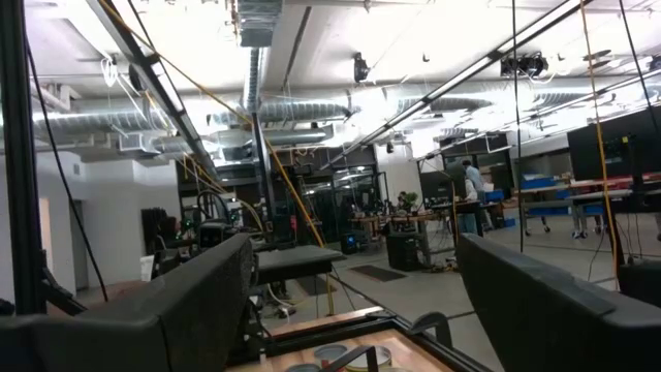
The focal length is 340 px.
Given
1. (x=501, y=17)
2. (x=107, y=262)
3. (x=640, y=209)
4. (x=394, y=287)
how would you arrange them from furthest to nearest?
(x=107, y=262) > (x=394, y=287) > (x=501, y=17) > (x=640, y=209)

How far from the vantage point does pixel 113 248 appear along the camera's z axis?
501.2cm

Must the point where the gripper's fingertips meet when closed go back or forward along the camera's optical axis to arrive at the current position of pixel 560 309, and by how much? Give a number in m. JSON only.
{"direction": "back", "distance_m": 0.043}

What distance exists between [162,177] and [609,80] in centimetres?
718.1

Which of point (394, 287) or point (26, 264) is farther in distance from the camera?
point (394, 287)

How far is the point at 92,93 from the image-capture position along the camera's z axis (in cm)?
395.6

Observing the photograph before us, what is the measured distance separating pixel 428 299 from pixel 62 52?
4399 millimetres

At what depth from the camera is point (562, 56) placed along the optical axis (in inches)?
184.51

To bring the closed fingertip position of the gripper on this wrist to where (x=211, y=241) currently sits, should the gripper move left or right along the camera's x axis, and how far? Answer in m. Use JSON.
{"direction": "left", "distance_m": 0.229}

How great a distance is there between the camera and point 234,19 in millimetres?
2888

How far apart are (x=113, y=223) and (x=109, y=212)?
183 millimetres

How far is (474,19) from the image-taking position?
138.14 inches

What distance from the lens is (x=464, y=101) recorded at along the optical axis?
5.35 m

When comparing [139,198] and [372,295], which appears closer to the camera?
[372,295]

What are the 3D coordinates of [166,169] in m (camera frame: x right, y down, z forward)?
(-2.564, -0.288, 5.281)

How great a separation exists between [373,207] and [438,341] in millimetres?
5156

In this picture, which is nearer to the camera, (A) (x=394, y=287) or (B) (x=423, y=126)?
(A) (x=394, y=287)

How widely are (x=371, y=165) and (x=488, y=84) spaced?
229.4 cm

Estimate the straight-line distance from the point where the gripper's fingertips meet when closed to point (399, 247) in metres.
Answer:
5.11

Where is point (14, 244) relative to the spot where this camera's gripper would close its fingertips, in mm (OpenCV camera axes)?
(-607, 89, 519)

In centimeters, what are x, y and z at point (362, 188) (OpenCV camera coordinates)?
(59.6, 0.9, 582.3)

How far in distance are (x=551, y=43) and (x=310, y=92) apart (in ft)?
10.72

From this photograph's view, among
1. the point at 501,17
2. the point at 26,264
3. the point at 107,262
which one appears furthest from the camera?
the point at 107,262

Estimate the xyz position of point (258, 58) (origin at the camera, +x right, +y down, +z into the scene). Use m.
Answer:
(-0.663, -1.244, 3.186)

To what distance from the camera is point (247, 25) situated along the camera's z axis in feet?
8.55

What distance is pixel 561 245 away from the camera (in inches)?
196.06

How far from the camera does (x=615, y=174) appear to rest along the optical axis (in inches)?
94.69
